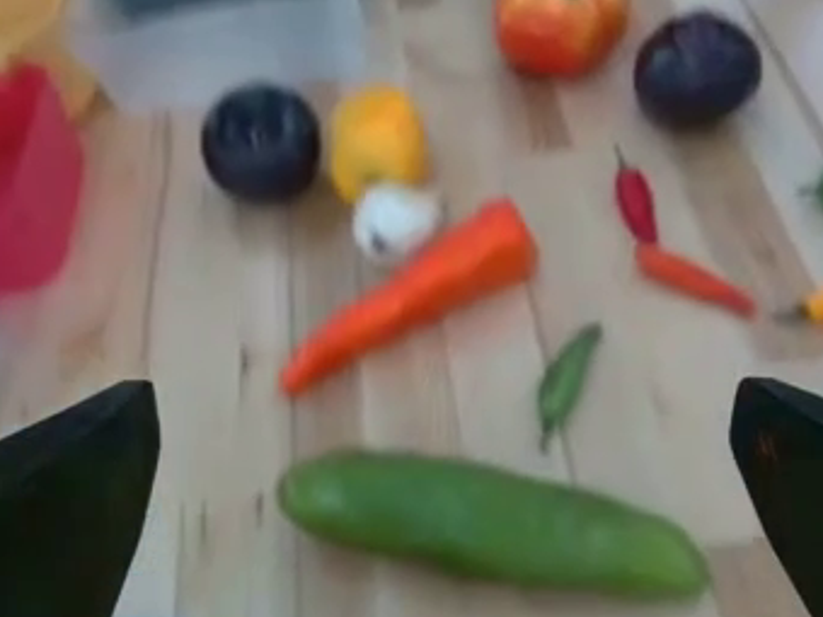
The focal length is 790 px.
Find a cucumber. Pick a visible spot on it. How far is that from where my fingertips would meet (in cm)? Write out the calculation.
Where the fingertips would meet: at (445, 421), depth ≈ 11.0 cm
Cucumber: at (449, 514), depth ≈ 29.9 cm
Forward = object depth - fingertip depth = 29.9 - 11.0 = 18.9 cm
Right of the fingertips ≈ 1.9 cm
Down from the fingertips ≈ 6.9 cm
Distance = sqrt(forward^2 + right^2 + down^2) = sqrt(18.9^2 + 1.9^2 + 6.9^2) = 20.2 cm
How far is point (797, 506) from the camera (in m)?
0.09
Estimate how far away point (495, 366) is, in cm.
37.2
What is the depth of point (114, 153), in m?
0.51
